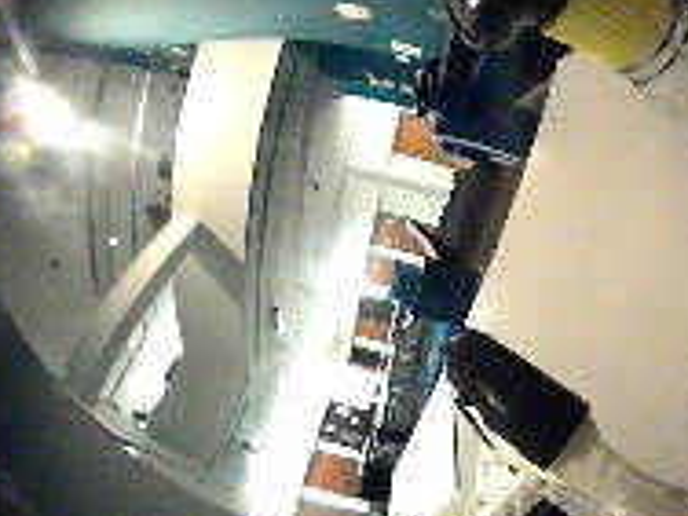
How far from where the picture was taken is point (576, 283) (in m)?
0.255

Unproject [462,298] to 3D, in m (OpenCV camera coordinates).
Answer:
(0.785, 0.271, 1.715)

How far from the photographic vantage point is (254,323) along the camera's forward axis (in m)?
4.410

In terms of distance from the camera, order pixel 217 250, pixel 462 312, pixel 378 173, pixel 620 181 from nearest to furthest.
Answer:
pixel 620 181 → pixel 462 312 → pixel 217 250 → pixel 378 173

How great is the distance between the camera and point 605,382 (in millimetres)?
162

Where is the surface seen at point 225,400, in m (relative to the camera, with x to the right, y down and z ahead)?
(-2.067, 2.281, 4.194)

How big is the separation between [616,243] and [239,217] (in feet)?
13.304

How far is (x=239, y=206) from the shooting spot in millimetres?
3793

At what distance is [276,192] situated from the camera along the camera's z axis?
4.247 metres

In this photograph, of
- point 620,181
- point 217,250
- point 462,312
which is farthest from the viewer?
point 217,250

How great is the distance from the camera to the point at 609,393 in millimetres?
153

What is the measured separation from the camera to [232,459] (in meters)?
4.046

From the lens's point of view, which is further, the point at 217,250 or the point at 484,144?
the point at 217,250

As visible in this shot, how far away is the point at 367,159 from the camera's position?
5.815m

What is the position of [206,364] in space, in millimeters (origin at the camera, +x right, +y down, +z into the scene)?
(-2346, 1692, 4312)

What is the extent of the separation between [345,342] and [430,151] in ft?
15.448

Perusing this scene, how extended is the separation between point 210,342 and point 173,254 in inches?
59.15

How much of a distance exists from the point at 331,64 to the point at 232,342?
4.597 meters

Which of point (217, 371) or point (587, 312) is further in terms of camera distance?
point (217, 371)

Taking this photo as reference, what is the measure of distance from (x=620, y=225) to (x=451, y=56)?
1.783 m

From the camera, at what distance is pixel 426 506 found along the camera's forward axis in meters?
0.520

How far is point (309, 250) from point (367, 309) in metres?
1.898

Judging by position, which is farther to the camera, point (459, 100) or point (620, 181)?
point (459, 100)
